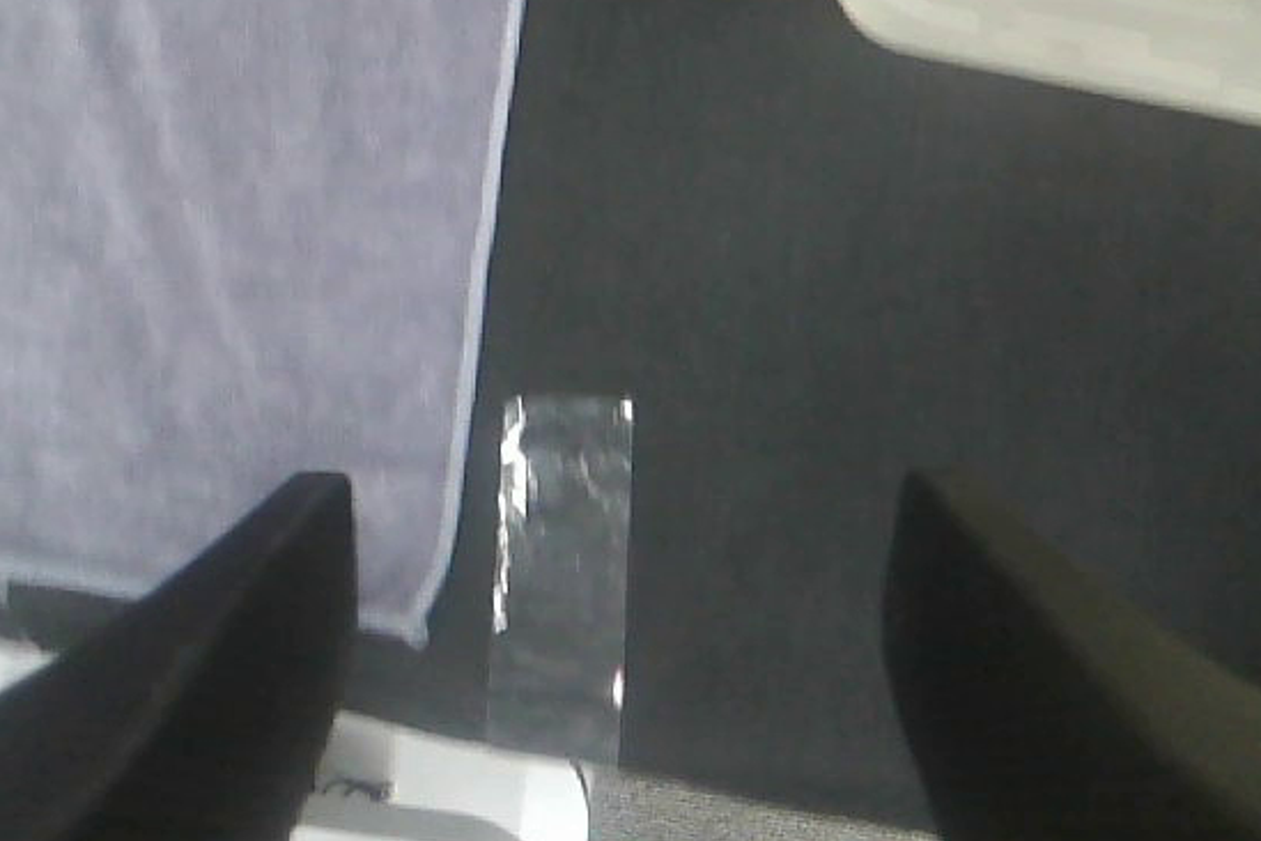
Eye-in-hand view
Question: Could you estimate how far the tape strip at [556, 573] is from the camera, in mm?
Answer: It's 388 mm away.

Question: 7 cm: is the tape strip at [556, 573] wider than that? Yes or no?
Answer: No

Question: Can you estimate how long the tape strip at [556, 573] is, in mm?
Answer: That's around 116 mm.

